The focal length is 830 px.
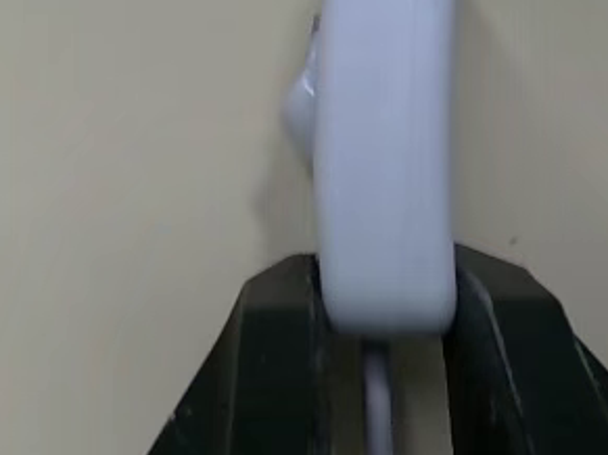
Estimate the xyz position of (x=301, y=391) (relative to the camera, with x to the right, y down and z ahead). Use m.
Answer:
(0.000, 0.014, 0.070)

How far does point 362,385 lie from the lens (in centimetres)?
9.6

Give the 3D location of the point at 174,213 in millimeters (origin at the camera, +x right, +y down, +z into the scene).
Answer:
(-17, -2, 110)

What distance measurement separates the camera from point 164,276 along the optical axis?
108 millimetres

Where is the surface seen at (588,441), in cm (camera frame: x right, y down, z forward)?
(2.2, 1.7, 6.6)

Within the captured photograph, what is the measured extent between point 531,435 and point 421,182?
0.028 meters

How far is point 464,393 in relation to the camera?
0.079 m

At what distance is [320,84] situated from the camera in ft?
0.286

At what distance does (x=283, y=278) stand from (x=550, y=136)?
4.6 centimetres

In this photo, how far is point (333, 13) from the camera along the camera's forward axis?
0.088m

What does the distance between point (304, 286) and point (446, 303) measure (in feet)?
0.047

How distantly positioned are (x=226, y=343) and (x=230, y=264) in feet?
0.105

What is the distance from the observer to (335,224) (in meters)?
0.084

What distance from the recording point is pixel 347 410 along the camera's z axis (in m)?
0.095

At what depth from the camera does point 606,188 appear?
109 millimetres

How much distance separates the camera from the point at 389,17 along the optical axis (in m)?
0.087
